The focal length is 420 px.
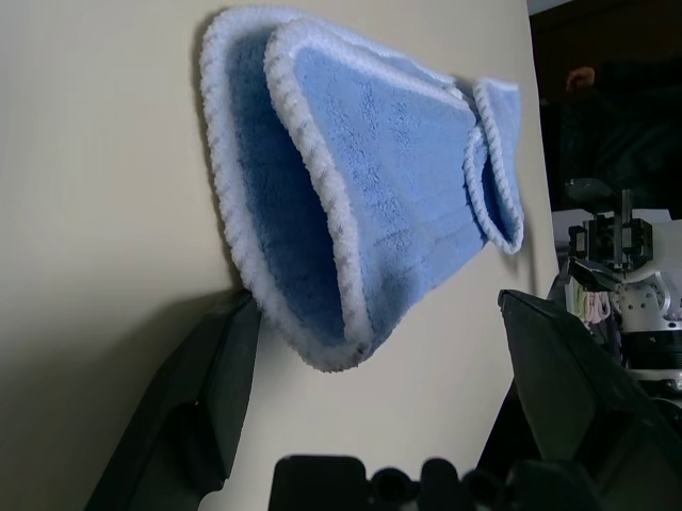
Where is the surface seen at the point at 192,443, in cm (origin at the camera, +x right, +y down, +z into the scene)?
(-2.8, 3.5, 7.9)

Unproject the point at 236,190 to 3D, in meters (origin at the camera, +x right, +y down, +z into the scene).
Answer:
(-0.029, -0.019, 0.118)

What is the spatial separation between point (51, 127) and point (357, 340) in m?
0.087

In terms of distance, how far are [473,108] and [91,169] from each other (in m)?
0.235

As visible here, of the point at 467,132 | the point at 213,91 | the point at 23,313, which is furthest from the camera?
the point at 467,132

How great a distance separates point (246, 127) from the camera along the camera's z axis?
0.401 feet

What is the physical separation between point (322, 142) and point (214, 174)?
1.22 inches

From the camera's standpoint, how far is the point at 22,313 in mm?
81

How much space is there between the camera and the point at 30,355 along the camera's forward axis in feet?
0.266

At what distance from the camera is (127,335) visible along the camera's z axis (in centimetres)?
9.6

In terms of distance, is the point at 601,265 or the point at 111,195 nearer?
the point at 111,195

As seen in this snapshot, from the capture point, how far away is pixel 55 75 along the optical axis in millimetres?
87

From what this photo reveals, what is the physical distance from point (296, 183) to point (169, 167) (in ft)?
0.139

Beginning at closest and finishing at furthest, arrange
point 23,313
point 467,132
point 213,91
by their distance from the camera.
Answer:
1. point 23,313
2. point 213,91
3. point 467,132

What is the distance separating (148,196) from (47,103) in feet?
0.087

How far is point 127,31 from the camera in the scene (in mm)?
99

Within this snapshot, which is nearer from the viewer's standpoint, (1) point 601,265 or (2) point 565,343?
(2) point 565,343

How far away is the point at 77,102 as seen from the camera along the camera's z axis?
0.089m

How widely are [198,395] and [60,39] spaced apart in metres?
0.079

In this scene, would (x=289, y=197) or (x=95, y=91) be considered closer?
(x=95, y=91)

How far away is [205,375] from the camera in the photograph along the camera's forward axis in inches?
3.16

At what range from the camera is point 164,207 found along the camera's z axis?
0.104 m

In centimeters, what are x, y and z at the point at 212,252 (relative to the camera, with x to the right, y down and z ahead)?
(-3.5, -0.2, 11.6)
